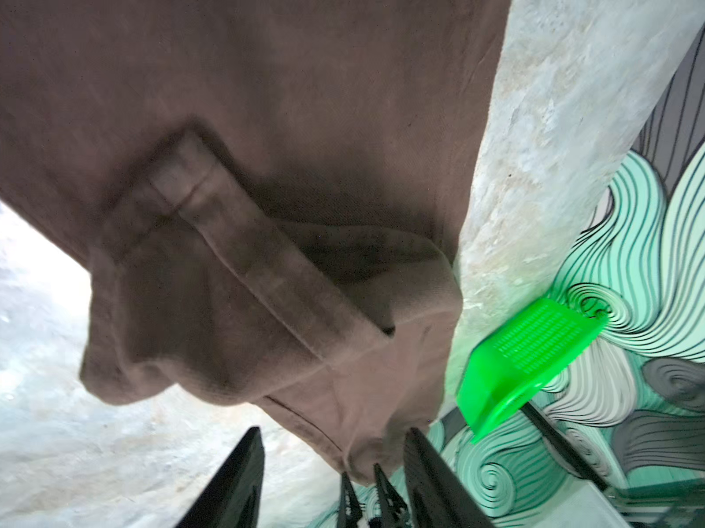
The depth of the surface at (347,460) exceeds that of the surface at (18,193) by 334 millimetres.
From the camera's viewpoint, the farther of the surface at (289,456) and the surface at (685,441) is the surface at (685,441).
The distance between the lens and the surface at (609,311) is 559 millimetres.
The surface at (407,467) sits 90 millimetres from the camera.
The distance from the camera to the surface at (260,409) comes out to 264 millimetres.
